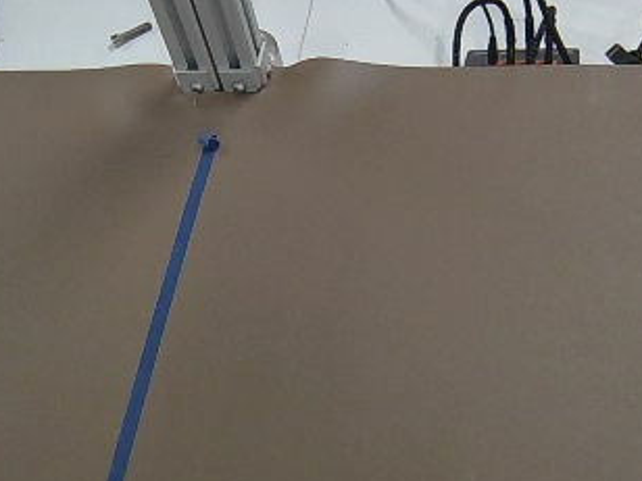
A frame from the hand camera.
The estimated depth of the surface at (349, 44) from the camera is 88.3 cm.
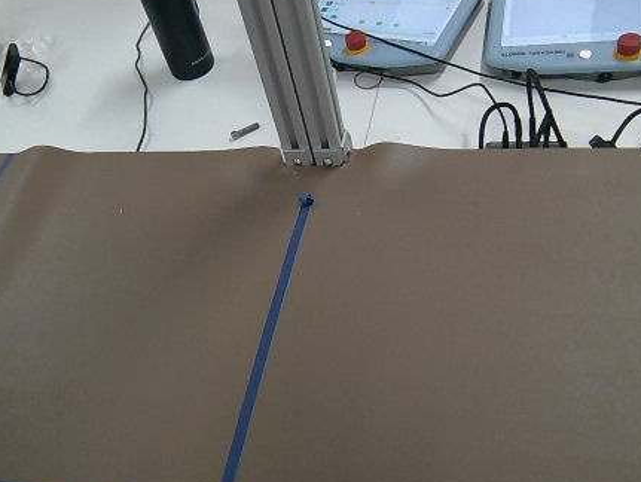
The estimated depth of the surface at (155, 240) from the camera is 71.1 cm.
